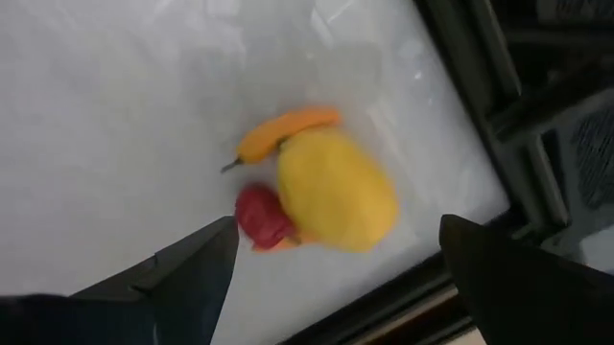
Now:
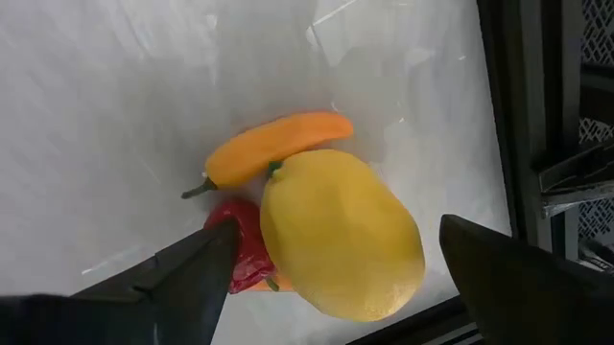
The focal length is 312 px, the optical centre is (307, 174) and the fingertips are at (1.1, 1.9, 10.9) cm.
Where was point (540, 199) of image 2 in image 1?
[499, 140]
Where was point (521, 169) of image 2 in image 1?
[481, 122]
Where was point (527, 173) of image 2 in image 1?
[485, 124]
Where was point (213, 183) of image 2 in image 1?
[242, 160]
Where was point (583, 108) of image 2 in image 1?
[521, 66]
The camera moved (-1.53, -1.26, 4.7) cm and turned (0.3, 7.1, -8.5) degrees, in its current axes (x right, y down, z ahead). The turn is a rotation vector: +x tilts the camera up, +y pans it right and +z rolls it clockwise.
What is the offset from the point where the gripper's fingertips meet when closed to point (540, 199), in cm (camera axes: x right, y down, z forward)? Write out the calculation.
In image 1: (499, 140)
Lens distortion: small
Corrected for the turn = (499, 140) rotated by (-0.3, -7.1, 8.5) degrees = (452, 168)
Shift in x = 452 − 540 = -88 px
Pixels from centre = 452 − 307 = 145 px
Depth = (focal length × move right − pixels from centre × move ahead) / shift = (312 × (-1.53) − 145 × 4.7) / (-88) = (-477.36 − 681.5) / (-88) = -1158.86 / (-88) = 13.2 cm
Right of the camera = (x − centre x) × depth / focal length = (540 − 307) × 13.2 / 312 = 9.9 cm
Down from the camera = (y − centre y) × depth / focal length = (199 − 174) × 13.2 / 312 = 1.1 cm
Offset = (right, down, depth) − fingertips = (9.9, 1.1, 13.2) − (1.1, 1.9, 10.9) = (8.8, -0.8, 2.3) cm
Between the fingers? no
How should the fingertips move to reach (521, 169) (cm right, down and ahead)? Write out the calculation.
In image 1: (481, 122)
Lens distortion: small
Corrected for the turn = (481, 122) rotated by (-0.3, -7.1, 8.5) degrees = (439, 149)
Shift in x = 439 − 521 = -82 px
Pixels from centre = 439 − 307 = 132 px
Depth = (focal length × move right − pixels from centre × move ahead) / shift = (312 × (-1.53) − 132 × 4.7) / (-82) = (-477.36 − 620.4) / (-82) = -1097.76 / (-82) = 13.4 cm
Right of the camera = (x − centre x) × depth / focal length = (521 − 307) × 13.4 / 312 = 9.2 cm
Down from the camera = (y − centre y) × depth / focal length = (169 − 174) × 13.4 / 312 = -0.2 cm
Offset = (right, down, depth) − fingertips = (9.2, -0.2, 13.4) − (1.1, 1.9, 10.9) = (8.1, -2.1, 2.5) cm
Between the fingers? no
